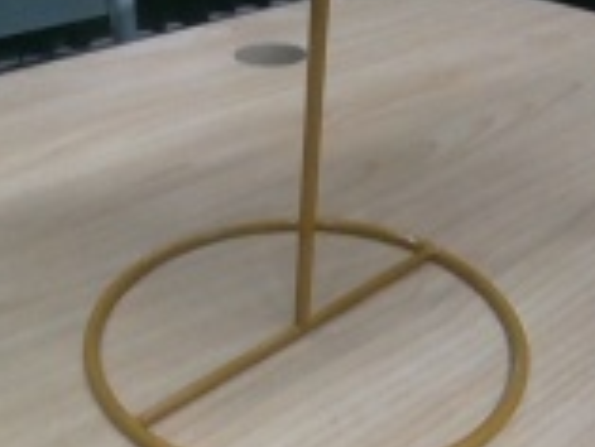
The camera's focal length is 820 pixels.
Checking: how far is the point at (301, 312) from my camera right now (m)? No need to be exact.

0.30 metres.

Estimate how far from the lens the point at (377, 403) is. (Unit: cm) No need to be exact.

27 centimetres.

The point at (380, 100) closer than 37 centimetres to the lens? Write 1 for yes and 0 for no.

0

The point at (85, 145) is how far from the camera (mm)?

442 millimetres.

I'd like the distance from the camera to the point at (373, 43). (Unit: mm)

592 millimetres.

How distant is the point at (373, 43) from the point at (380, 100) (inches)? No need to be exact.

4 inches.

